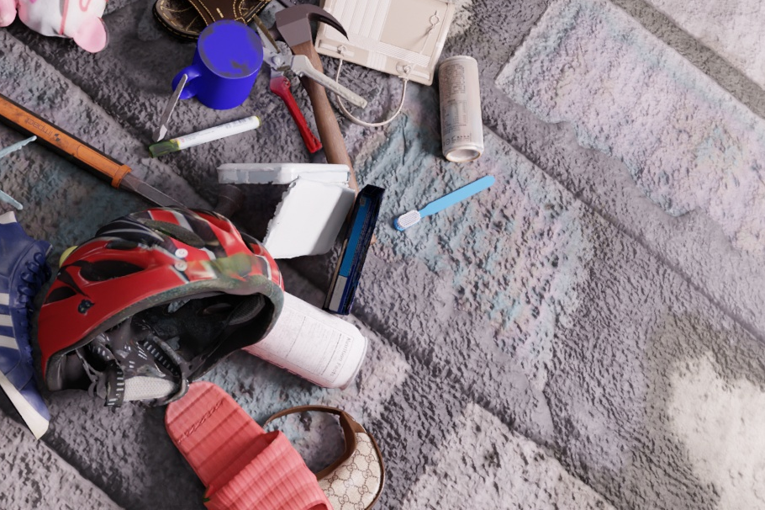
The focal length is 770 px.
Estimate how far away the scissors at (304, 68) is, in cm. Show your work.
Edge pixels: (256, 15), (317, 151)
Real size parallel to the image plane ≈ 18.7 cm
Apparent size = √((317 − 256)² + (151 − 15)²) = 149 px
Depth = focal length × real size ÷ apparent size = 770 × 18.7 ÷ 149 = 96.6 cm
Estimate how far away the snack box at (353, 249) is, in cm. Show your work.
Edge pixels: (373, 185), (335, 313)
Real size parallel to the image plane ≈ 15.5 cm
Apparent size = √((373 − 335)² + (313 − 185)²) = 134 px
Depth = focal length × real size ÷ apparent size = 770 × 15.5 ÷ 134 = 89.1 cm
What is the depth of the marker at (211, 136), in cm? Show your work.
Edge pixels: (149, 151), (260, 121)
Real size parallel to the image plane ≈ 14.2 cm
Apparent size = √((260 − 149)² + (151 − 121)²) = 115 px
Depth = focal length × real size ÷ apparent size = 770 × 14.2 ÷ 115 = 95.1 cm
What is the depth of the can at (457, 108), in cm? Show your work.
Edge pixels: (456, 55), (464, 162)
Real size parallel to the image plane ≈ 14.2 cm
Apparent size = √((464 − 456)² + (162 − 55)²) = 107 px
Depth = focal length × real size ÷ apparent size = 770 × 14.2 ÷ 107 = 102.2 cm
